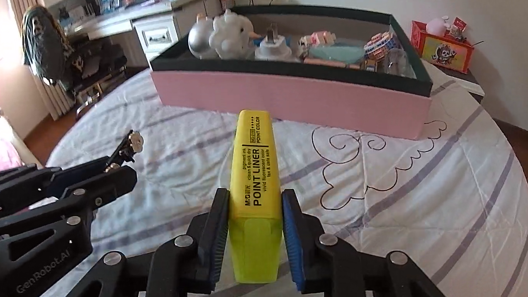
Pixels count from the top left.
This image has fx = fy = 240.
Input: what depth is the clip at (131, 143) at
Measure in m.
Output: approximately 0.158 metres
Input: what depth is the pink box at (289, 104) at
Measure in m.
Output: approximately 0.210 metres
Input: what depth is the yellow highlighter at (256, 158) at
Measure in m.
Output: approximately 0.116 metres
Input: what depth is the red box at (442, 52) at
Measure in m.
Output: approximately 0.842 metres
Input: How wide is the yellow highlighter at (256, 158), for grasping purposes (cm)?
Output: approximately 2.2 centimetres
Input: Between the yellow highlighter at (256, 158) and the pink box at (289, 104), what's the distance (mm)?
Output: approximately 106 millimetres
